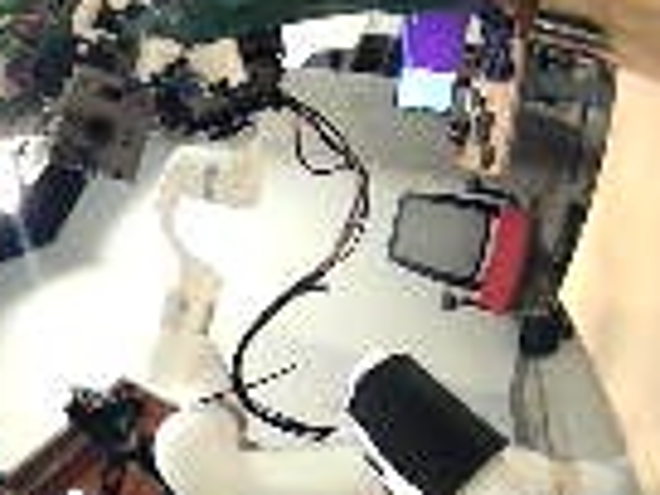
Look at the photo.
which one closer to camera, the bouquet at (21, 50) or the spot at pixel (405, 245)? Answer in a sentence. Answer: In the depth comparison of the bouquet at (21, 50) and the spot at pixel (405, 245), the closer one is the bouquet at (21, 50).
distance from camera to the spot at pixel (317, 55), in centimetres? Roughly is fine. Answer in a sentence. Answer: The spot at pixel (317, 55) has a depth from the camera of 332 centimetres.
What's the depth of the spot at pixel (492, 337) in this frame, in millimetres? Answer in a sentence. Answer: Along the camera's viewing axis, the spot at pixel (492, 337) is 2156 millimetres out.
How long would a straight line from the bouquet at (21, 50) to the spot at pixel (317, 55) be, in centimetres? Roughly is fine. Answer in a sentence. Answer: The straight-line distance between the bouquet at (21, 50) and the spot at pixel (317, 55) is 354 centimetres.
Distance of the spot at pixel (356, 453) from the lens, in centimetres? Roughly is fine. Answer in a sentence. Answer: Along the camera's viewing axis, the spot at pixel (356, 453) is 45 centimetres out.
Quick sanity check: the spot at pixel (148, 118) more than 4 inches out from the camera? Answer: Yes.
